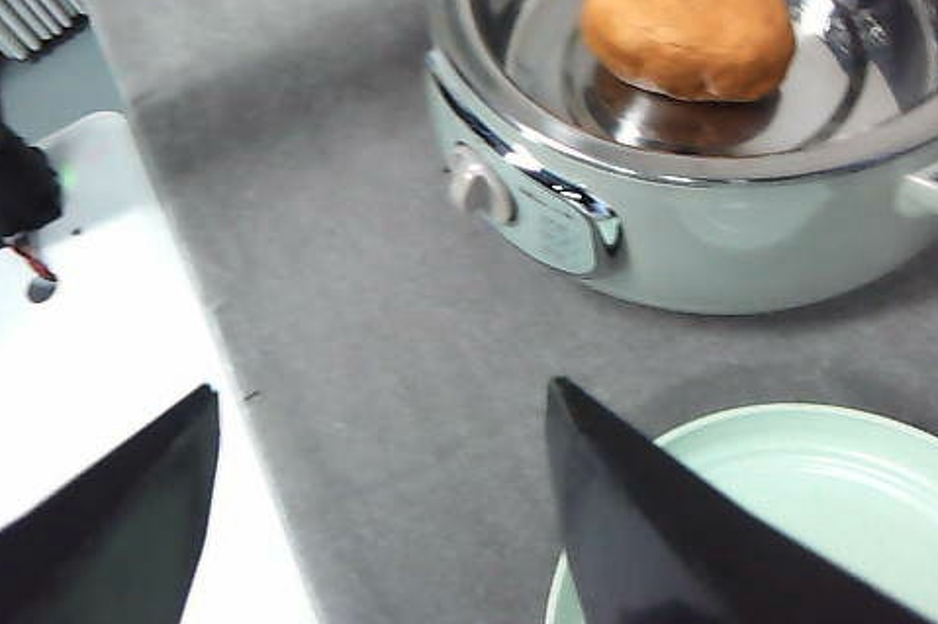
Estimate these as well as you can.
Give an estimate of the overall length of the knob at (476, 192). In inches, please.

I'd guess 1.4 inches.

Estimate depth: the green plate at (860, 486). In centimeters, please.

The depth is 35.4 centimeters.

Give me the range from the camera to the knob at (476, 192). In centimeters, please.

The knob at (476, 192) sits about 36.7 centimeters away.

